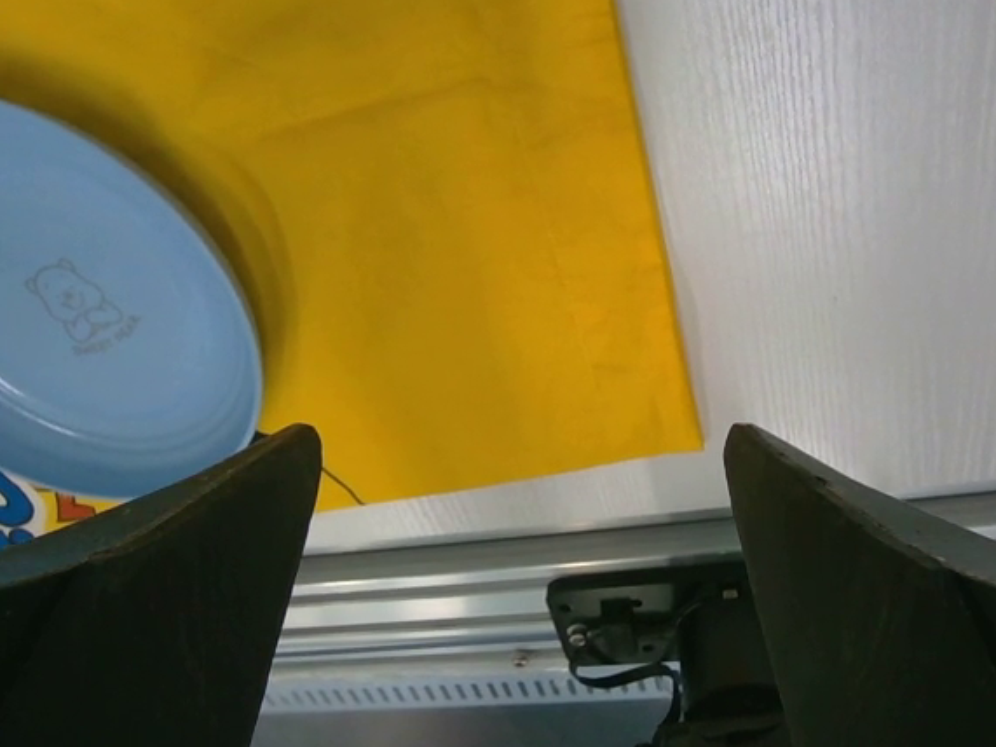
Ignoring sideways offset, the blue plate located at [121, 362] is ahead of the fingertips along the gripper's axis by 0.121 metres.
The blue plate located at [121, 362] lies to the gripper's left.
